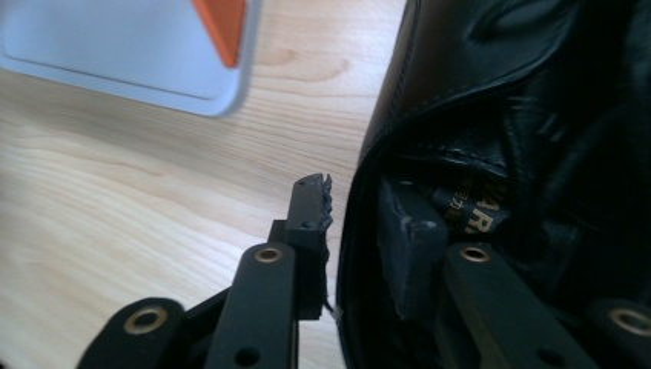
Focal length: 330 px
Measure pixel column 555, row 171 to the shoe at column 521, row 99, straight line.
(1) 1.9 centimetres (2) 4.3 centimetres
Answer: 1
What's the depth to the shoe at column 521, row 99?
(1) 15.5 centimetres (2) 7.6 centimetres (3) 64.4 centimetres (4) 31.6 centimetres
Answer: 2
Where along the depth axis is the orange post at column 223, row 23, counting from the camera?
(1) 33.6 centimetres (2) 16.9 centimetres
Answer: 2
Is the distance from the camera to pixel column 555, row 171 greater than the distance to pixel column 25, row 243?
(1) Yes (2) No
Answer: 2
